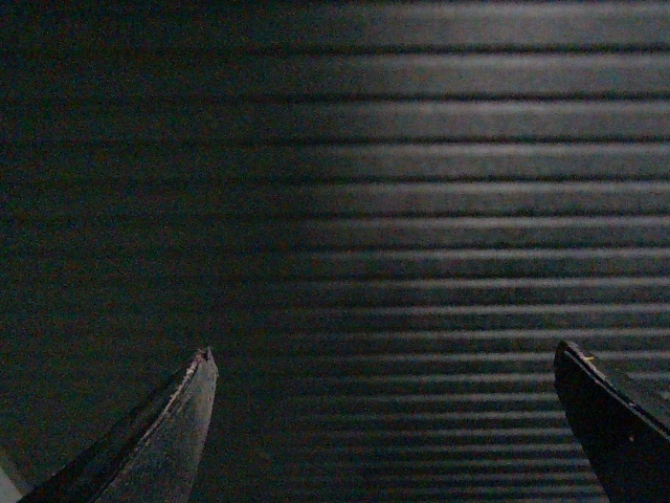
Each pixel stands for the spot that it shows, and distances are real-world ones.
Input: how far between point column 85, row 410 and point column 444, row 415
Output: Straight line: 29.6cm.
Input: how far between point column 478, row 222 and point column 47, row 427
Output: Straight line: 37.8cm.
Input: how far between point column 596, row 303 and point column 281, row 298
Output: Straight line: 22.5cm.
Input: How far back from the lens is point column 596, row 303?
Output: That's 30.1cm.
